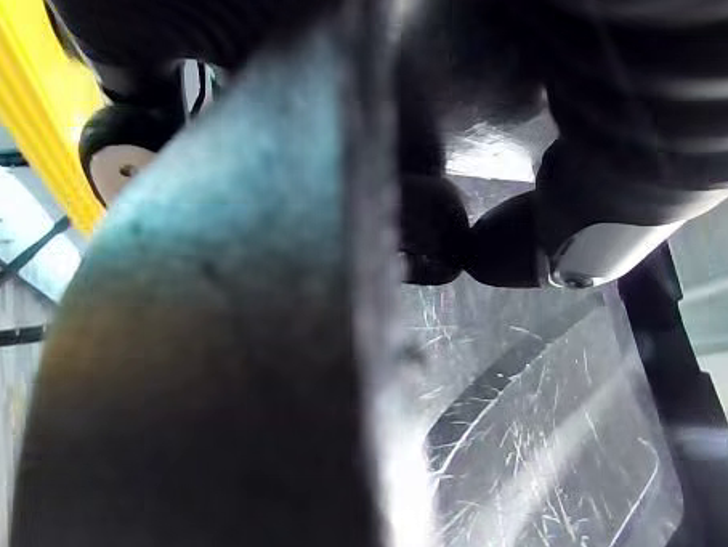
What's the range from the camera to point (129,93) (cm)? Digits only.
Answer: 8.1
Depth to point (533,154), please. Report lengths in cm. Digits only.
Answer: 9.8
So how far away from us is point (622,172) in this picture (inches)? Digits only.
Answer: 2.5
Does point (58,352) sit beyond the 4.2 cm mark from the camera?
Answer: yes
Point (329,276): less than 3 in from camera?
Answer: yes
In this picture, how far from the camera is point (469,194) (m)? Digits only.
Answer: 0.118
